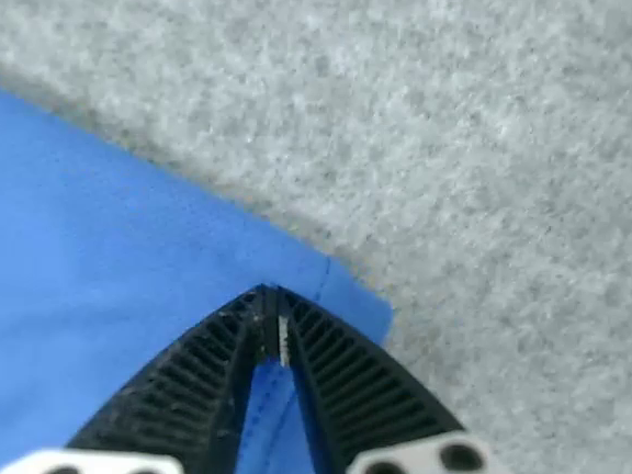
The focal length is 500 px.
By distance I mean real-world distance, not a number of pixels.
d(point [539, 425], point [100, 76]): 0.155 metres
Distance (point [409, 280], point [179, 343]): 0.063 metres
less depth (point [179, 343] vs point [409, 280]): Point [179, 343]
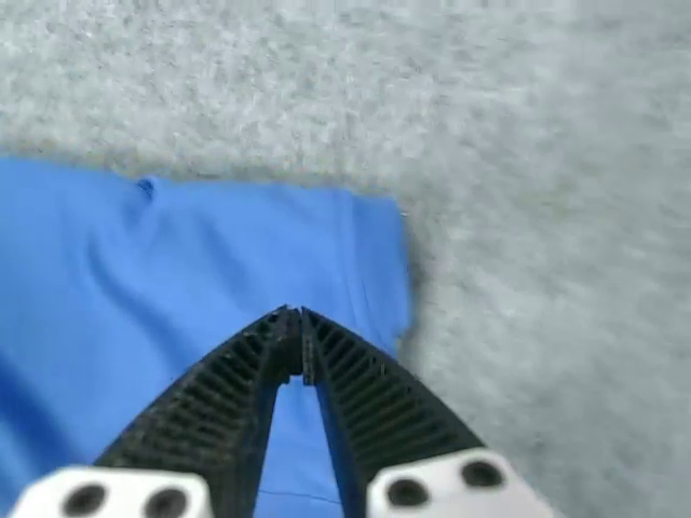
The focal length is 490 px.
d(point [484, 58], point [660, 46]): 0.066 metres
Distance (point [559, 332], point [638, 158]): 0.076 metres
less depth (point [45, 488] vs point [638, 158]): Point [45, 488]
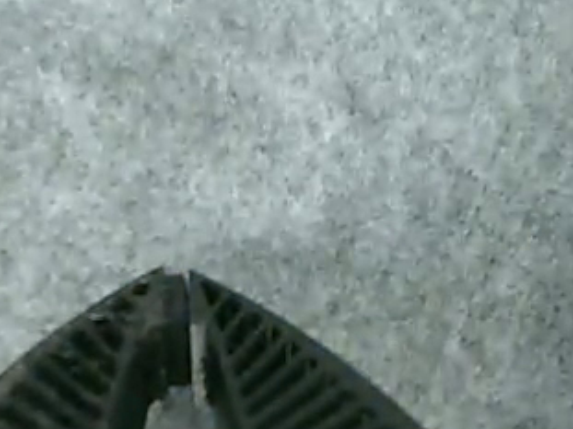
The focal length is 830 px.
d(point [35, 291], point [23, 216]): 0.013 metres
Distance (point [157, 183], point [328, 185]): 0.030 metres
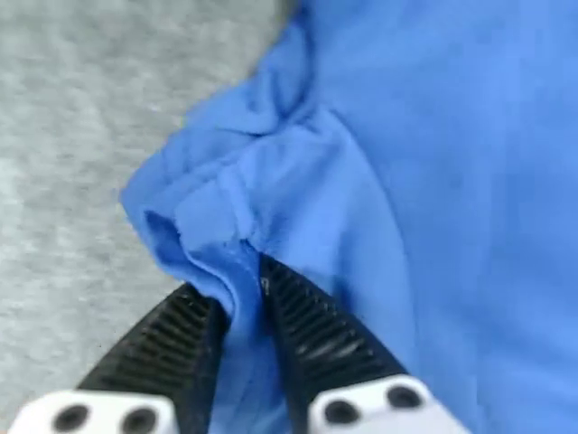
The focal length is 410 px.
d(point [127, 116], point [148, 166]): 0.014 metres
Distance (point [72, 316], point [93, 417]): 0.076 metres
